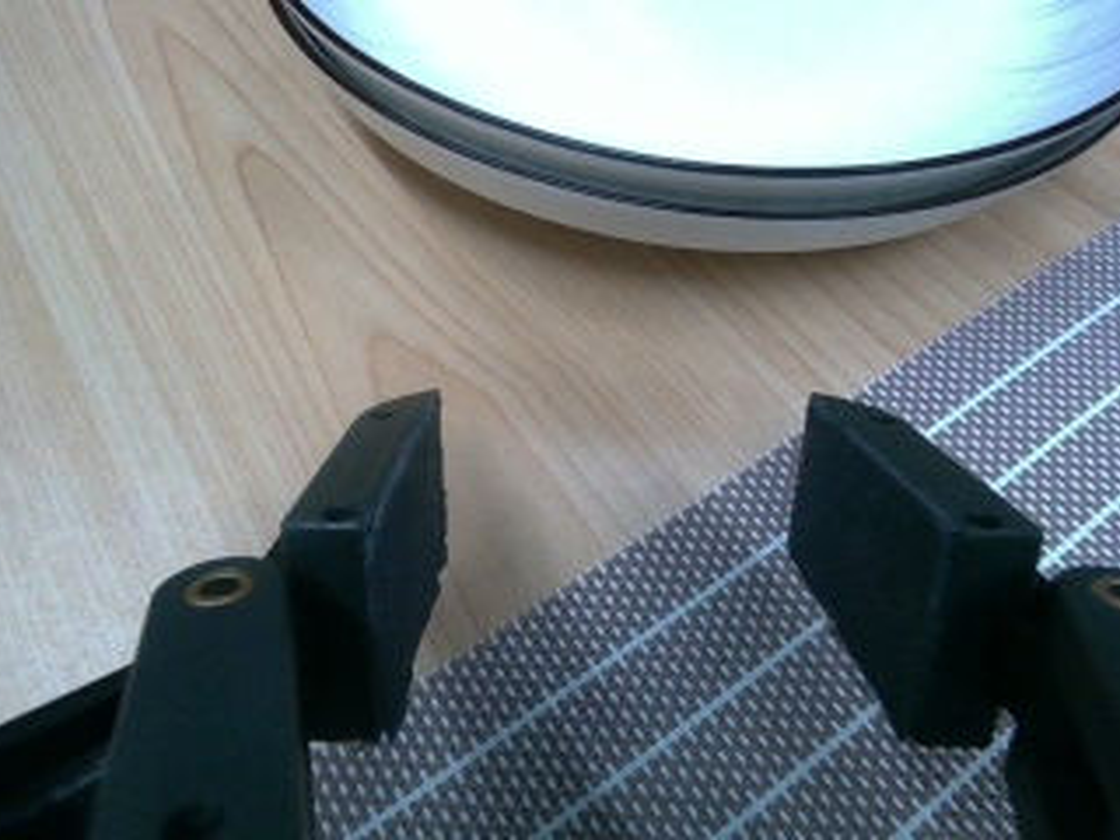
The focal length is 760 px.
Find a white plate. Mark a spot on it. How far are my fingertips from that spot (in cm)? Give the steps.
Where the fingertips would meet: at (604, 463), depth ≈ 11.2 cm
White plate: at (750, 106), depth ≈ 15.7 cm
Ahead = object depth - fingertip depth = 15.7 - 11.2 = 4.5 cm
Right of the fingertips ≈ 3.4 cm
Down from the fingertips ≈ -7.1 cm
Distance = √(ahead² + right² + down²) = √(4.5² + 3.4² + (-7.1)²) = 9.1 cm
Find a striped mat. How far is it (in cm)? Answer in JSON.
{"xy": [733, 638], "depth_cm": 10.9}
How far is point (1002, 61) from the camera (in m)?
0.15
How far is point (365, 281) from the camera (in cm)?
14.2
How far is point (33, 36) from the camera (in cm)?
17.9
